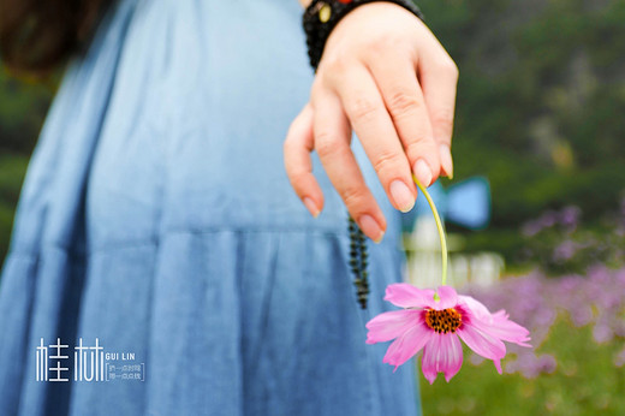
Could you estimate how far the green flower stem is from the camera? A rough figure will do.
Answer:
Approx. 42 centimeters
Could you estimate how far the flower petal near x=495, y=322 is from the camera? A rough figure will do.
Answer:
Approx. 41 centimeters
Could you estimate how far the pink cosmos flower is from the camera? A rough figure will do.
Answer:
Approx. 42 centimeters
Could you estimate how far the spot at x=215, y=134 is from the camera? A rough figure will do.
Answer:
Approx. 62 centimeters
